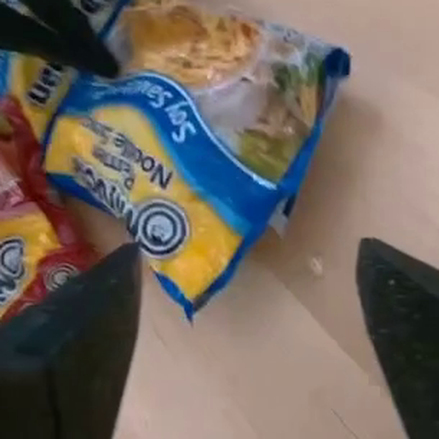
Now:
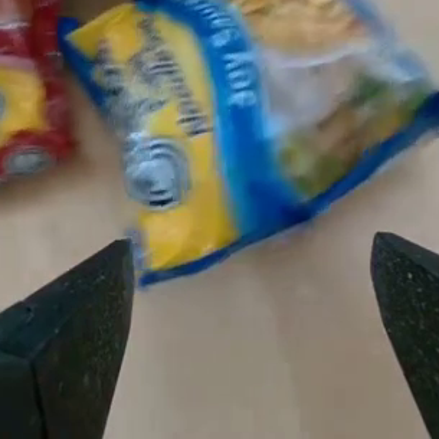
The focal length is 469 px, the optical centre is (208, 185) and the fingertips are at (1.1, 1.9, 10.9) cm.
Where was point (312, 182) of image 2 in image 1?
[276, 164]
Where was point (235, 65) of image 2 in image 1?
[174, 112]
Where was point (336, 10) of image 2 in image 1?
[228, 27]
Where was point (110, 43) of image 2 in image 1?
[76, 150]
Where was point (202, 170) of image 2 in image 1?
[188, 204]
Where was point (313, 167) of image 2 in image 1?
[270, 153]
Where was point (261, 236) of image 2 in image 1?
[259, 230]
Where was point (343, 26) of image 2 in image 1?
[241, 35]
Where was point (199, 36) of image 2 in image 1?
[140, 107]
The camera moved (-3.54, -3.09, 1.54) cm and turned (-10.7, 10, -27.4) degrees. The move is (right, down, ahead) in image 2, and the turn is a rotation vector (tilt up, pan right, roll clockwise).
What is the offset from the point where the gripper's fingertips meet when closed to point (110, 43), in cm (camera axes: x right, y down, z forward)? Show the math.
Match in image 1: (76, 150)
Lens distortion: small
Without the rotation = (76, 150) rotated by (10.7, -10, 27.4) degrees = (34, -27)
Shift in x = 34 - 110 = -76 px
Pixels from centre = 34 - 208 = -174 px
Depth = (focal length * move right - pixels from centre * move ahead) / shift = (469 * (-3.54) - (-174) * 1.54) / (-76) = (-1660.26 - (-267.96)) / (-76) = -1392.3 / (-76) = 18.3 cm
Right of the camera = (x - centre x) * depth / focal length = (110 - 208) * 18.3 / 469 = -3.8 cm
Down from the camera = (y - centre y) * depth / focal length = (43 - 185) * 18.3 / 469 = -5.5 cm
From the fingertips = (right, down, depth) - fingertips = (-3.8, -5.5, 18.3) - (1.1, 1.9, 10.9) = (-4.9, -7.4, 7.4) cm
Between the fingers? no
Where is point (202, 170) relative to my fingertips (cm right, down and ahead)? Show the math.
Match in image 1: (188, 204)
Lens distortion: small
Without the rotation = (188, 204) rotated by (10.7, -10, 27.4) degrees = (121, 87)
Shift in y = 87 - 170 = -83 px
Pixels from centre = 87 - 185 = -98 px
Depth = (focal length * move down - pixels from centre * move ahead) / shift = (469 * (-3.09) - (-98) * 1.54) / (-83) = (-1449.21 - (-150.92)) / (-83) = -1298.29 / (-83) = 15.6 cm
Right of the camera = (x - centre x) * depth / focal length = (202 - 208) * 15.6 / 469 = -0.2 cm
Down from the camera = (y - centre y) * depth / focal length = (170 - 185) * 15.6 / 469 = -0.5 cm
From the fingertips = (right, down, depth) - fingertips = (-0.2, -0.5, 15.6) - (1.1, 1.9, 10.9) = (-1.3, -2.4, 4.7) cm
Between the fingers? no
